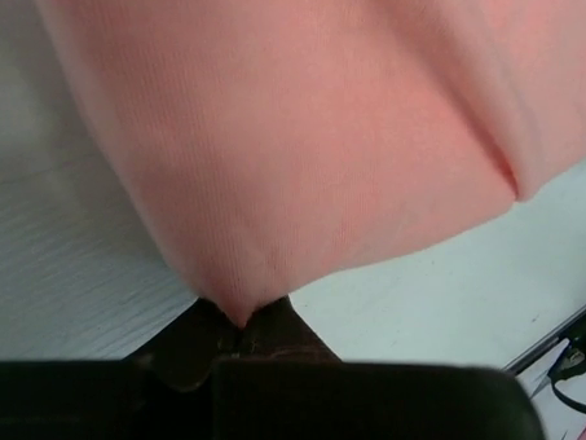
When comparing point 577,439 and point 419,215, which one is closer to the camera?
point 419,215

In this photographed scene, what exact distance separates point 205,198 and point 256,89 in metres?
0.02

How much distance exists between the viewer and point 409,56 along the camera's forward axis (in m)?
0.11

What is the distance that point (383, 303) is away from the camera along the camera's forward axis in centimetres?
21.8

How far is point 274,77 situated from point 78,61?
0.118 ft

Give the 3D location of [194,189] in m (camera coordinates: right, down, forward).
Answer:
(-0.020, -0.006, 0.100)

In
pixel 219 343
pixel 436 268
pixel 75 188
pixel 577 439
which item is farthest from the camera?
pixel 577 439

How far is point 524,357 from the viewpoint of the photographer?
1.275ft

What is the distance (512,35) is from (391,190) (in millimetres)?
48

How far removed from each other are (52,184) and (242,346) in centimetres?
5.5

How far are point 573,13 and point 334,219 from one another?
0.09 metres

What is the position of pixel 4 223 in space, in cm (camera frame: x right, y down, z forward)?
(-6.1, 0.1, 10.4)

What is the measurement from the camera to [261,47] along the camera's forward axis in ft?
0.31

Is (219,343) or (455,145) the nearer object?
(219,343)

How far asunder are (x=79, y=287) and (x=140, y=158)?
0.05 meters

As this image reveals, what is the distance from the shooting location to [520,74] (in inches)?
5.14

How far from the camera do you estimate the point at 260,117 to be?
0.325ft

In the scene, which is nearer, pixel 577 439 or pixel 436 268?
pixel 436 268

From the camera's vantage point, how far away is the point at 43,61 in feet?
0.30

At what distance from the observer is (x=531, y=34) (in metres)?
0.13

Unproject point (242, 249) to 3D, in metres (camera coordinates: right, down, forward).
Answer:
(-0.011, 0.006, 0.108)

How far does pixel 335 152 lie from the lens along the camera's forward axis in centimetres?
11.2

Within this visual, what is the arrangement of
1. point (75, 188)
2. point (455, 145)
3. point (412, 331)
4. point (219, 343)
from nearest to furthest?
point (219, 343) < point (75, 188) < point (455, 145) < point (412, 331)
